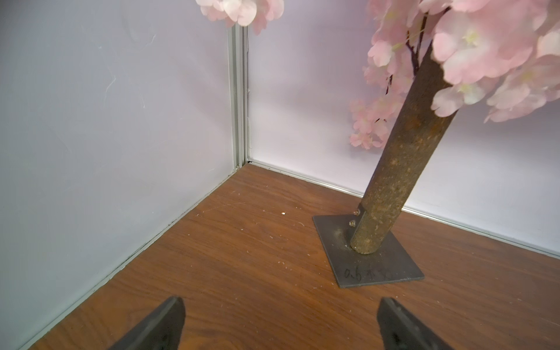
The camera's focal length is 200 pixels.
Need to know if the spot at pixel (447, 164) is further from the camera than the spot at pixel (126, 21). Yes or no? Yes.
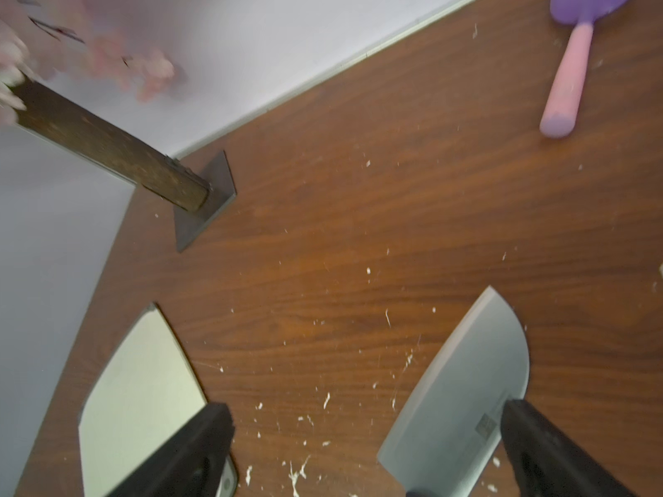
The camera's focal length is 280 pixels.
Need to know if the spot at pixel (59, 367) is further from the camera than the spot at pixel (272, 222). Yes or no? Yes.
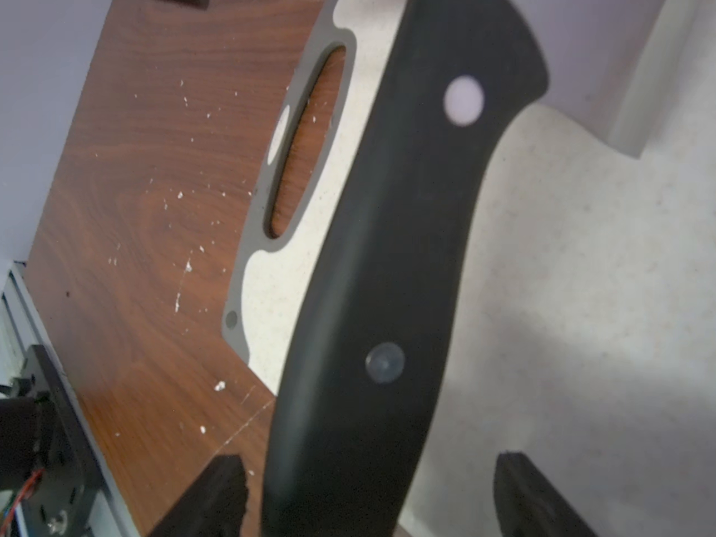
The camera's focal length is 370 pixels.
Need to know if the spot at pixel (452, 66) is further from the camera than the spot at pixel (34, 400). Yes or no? No.
